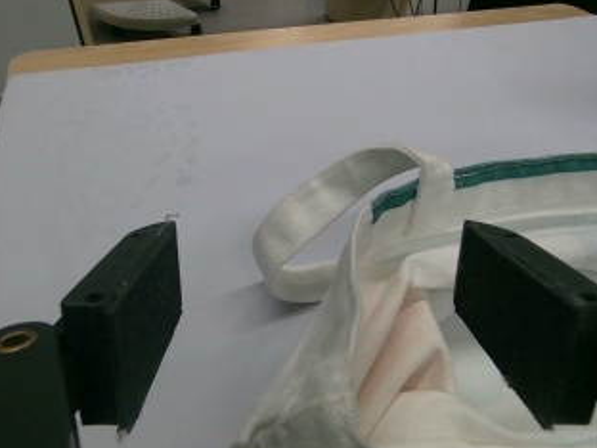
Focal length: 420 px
The range from the camera to the white cloth tote bag near [437, 267] is 17.9 cm.
The z-distance from the camera to pixel [270, 205] is 26.9 cm.
Judging by eye, pixel [52, 121] is 30.8 cm from the camera.
Along the camera's viewing axis, pixel [198, 89] is 35.9 cm out.
From the viewpoint of this photo, pixel [471, 380] is 20.1 cm away.
Pixel [39, 305] lies at roughly 20.3 cm from the camera.
From the lens, pixel [559, 52] is about 48.1 cm away.
